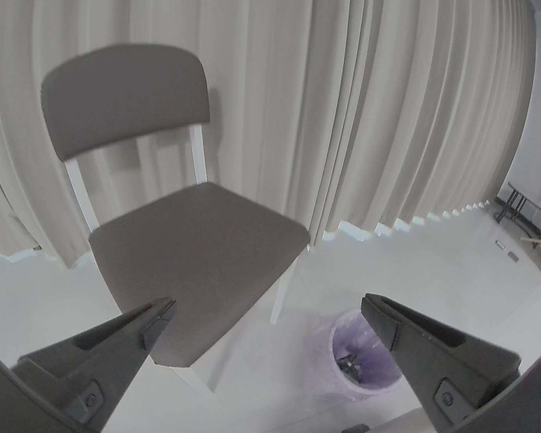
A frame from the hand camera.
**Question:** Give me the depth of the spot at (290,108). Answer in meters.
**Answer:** Approx. 0.601 meters

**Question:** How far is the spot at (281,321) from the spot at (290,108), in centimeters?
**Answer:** Approx. 74.1 centimeters

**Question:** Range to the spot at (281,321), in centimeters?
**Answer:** Approx. 70.2 centimeters

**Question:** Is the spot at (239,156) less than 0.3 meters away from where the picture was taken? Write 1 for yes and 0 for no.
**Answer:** 0

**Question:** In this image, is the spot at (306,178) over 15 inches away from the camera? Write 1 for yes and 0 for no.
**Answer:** 1

